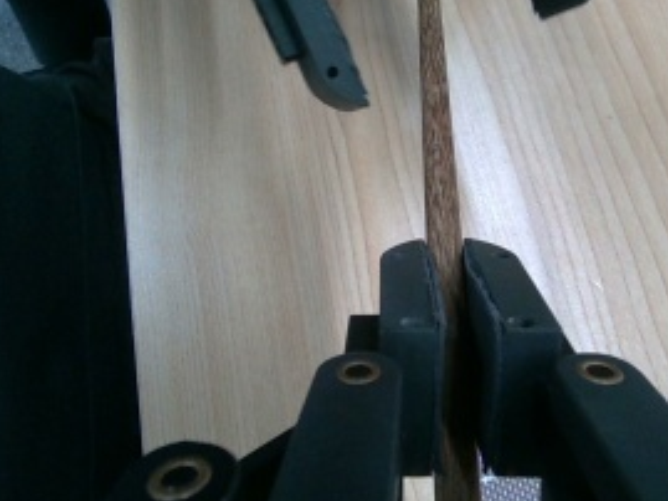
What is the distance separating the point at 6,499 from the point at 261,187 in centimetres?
14.4

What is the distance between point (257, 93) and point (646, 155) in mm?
168

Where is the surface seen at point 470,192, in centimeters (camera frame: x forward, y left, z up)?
(21.4, -5.6, 2.4)

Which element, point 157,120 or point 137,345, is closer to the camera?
point 137,345

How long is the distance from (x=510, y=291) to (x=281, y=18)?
8.8 centimetres

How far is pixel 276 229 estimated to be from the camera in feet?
0.701

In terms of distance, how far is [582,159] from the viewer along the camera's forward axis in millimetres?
217

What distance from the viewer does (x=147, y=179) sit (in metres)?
0.223

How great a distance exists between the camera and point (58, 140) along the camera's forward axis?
28.1 cm

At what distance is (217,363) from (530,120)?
160 millimetres

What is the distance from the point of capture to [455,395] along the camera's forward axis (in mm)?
85

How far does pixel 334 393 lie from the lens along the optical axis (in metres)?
0.068

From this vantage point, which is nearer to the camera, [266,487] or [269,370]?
[266,487]

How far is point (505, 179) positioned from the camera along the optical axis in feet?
0.707

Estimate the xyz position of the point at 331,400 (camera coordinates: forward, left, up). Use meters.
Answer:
(0.067, 0.000, -0.018)

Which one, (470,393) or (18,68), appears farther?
(18,68)

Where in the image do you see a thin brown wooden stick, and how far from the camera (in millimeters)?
[435,145], 126 millimeters

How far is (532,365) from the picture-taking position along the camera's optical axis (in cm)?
7.4
